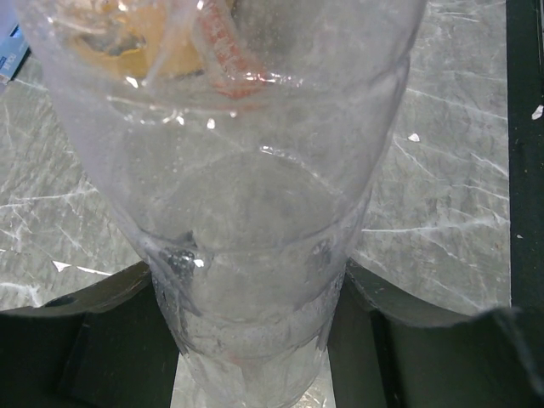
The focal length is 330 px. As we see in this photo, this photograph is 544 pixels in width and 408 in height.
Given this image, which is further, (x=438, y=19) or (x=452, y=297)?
(x=438, y=19)

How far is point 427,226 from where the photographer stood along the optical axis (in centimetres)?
26.4

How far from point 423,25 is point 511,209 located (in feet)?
0.685

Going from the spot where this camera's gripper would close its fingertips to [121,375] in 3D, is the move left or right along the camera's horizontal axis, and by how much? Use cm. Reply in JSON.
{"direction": "left", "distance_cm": 2.8}

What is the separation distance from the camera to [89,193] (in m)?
0.391

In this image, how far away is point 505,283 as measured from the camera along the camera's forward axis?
23.4 centimetres

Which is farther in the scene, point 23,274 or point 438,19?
point 23,274

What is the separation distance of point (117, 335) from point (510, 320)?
72 mm

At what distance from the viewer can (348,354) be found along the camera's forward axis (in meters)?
0.093

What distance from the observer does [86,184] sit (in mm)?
398

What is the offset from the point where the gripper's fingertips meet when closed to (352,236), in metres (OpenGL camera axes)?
(0.074, -0.008, -0.130)

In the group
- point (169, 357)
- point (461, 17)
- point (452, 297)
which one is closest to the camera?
point (169, 357)

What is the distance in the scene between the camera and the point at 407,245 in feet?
0.864

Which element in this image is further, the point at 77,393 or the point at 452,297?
the point at 452,297

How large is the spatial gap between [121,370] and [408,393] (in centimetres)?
6.1

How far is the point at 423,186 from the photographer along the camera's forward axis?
0.278 metres

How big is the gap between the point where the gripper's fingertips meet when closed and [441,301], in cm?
16.8

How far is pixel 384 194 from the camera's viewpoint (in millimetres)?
285

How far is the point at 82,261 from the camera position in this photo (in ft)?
1.162

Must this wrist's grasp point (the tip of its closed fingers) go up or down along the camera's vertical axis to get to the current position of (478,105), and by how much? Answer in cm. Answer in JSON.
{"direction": "up", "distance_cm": 10.6}

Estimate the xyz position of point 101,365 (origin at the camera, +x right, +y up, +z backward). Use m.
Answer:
(-0.034, -0.032, -0.066)

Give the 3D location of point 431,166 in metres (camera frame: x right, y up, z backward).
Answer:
(0.137, 0.034, -0.283)

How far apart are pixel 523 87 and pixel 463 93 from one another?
0.048 m

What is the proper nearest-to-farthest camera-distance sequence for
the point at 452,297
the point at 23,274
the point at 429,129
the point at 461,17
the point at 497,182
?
1. the point at 452,297
2. the point at 497,182
3. the point at 429,129
4. the point at 461,17
5. the point at 23,274

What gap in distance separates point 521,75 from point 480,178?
0.371 feet

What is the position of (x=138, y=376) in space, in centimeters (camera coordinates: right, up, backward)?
(-3.4, -4.4, -8.5)

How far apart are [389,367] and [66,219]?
1.362ft
